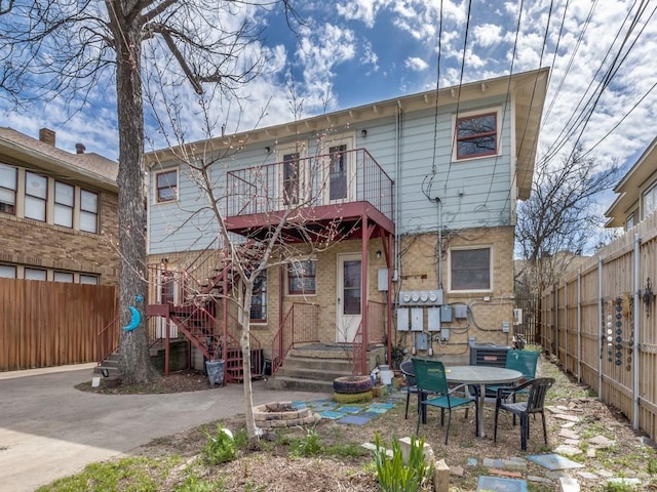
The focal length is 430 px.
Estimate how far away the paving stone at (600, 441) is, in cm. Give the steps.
Endpoints: (589, 441), (615, 441)
Actual size ≈ 31.2 cm
Size in pixels = 615 − 589 = 26 px
Distance from the camera = focal length × actual size / size in pixels = 430 × 31.2 / 26 = 516.0 cm
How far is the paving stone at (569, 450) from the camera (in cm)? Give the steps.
Endpoints: (554, 449), (582, 452)
Actual size ≈ 31.9 cm
Size in pixels = √((582 − 554)² + (452 − 449)²) = 28 px
Distance from the camera = focal length × actual size / size in pixels = 430 × 31.9 / 28 = 489.9 cm
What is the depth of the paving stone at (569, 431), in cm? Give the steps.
Endpoints: (558, 435), (579, 435)
Actual size ≈ 26.4 cm
Size in pixels = 579 − 558 = 21 px
Distance from the camera = focal length × actual size / size in pixels = 430 × 26.4 / 21 = 540.6 cm
